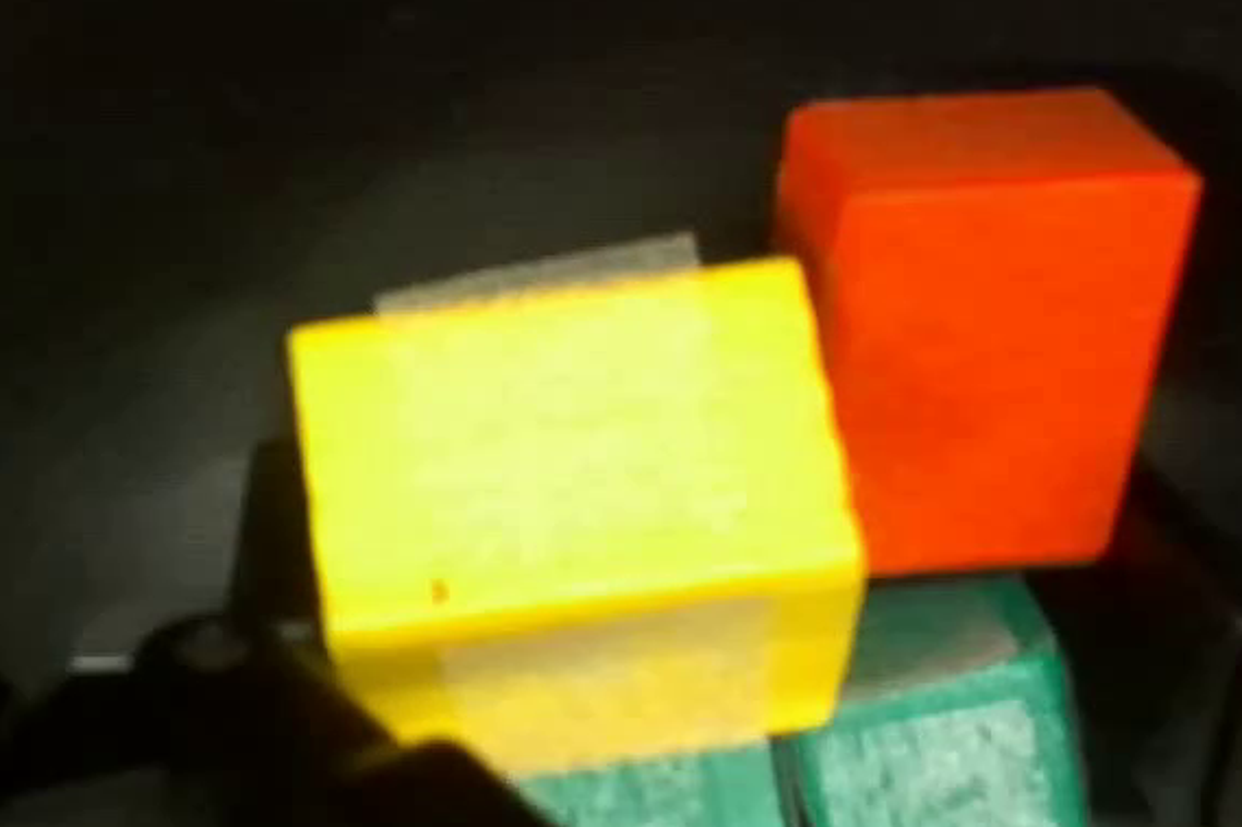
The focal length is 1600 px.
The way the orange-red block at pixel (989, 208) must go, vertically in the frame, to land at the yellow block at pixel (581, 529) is down.
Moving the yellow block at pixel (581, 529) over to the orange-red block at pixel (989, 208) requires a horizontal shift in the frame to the right.
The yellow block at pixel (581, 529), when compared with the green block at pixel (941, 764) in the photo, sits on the left.
